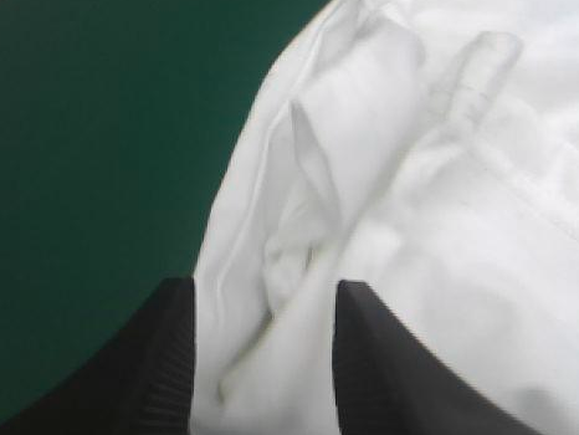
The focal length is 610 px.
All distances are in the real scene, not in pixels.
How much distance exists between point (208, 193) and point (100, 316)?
0.086m

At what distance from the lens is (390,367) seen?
0.089 meters

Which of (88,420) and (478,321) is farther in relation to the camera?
(478,321)

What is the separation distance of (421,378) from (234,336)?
204 millimetres

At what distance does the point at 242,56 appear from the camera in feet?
1.099

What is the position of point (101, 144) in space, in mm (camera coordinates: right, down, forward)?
(-114, -44, 363)

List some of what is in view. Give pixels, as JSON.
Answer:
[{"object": "T-shirt", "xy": [506, 178]}]

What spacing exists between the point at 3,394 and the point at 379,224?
0.741ft

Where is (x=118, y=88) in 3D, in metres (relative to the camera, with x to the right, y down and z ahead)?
(-0.106, -0.080, 0.372)

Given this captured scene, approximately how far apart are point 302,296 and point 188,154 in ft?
0.358

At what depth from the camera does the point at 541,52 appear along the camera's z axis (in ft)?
0.842

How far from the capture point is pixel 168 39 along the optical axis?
36.6cm

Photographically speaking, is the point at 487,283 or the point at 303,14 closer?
the point at 487,283

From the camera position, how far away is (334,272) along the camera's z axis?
26.6 cm

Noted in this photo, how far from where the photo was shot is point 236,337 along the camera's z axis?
11.14 inches

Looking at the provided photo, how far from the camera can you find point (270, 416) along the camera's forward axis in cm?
26.1

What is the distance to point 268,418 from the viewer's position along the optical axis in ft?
0.858

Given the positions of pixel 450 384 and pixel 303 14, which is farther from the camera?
pixel 303 14
